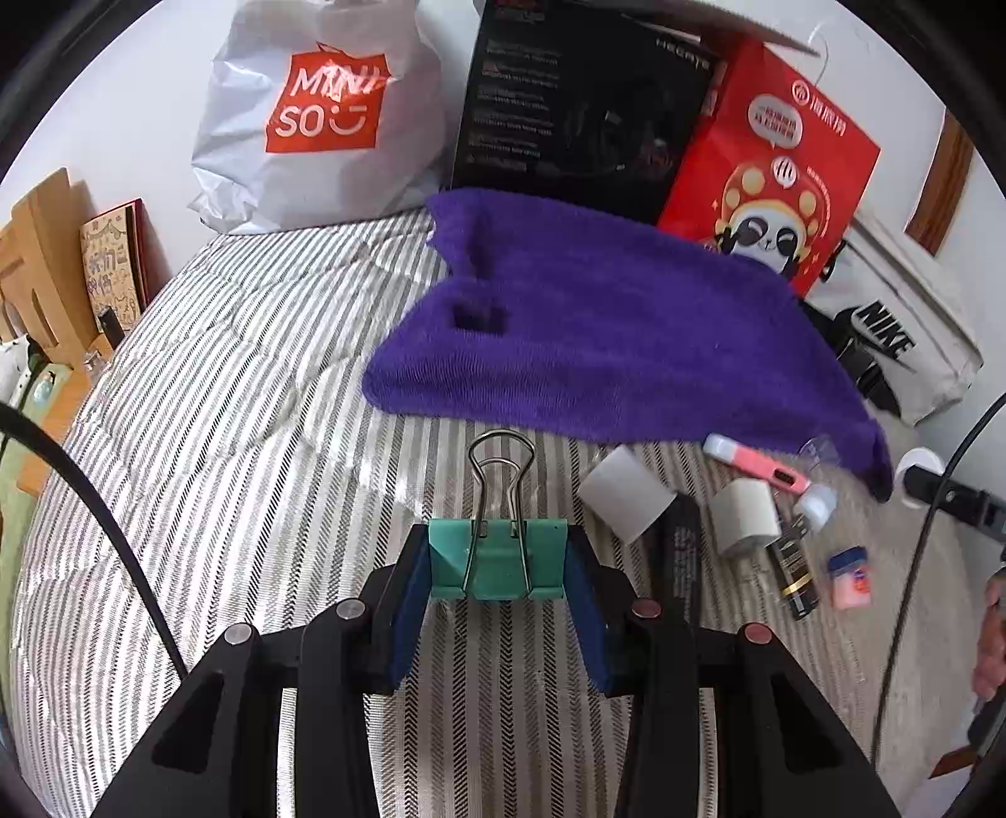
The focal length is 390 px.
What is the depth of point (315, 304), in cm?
21.3
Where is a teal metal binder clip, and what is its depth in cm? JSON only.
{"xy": [497, 560], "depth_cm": 10.9}
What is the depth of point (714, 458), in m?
0.189
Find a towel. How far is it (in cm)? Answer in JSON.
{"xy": [604, 340], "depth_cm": 22.4}
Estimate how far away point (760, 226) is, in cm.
28.8
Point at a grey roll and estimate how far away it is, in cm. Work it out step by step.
Pixel: (623, 494)
Endpoints: (600, 519), (648, 469)
Apparent size = √((648 - 600)² + (519 - 469)²) = 69 px
Actual size ≈ 2.7 cm
Distance from the camera = focal length × actual size / apparent size = 390 × 2.7 / 69 = 15.3 cm
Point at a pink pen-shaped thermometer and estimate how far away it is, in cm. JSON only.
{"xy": [758, 466], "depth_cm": 17.6}
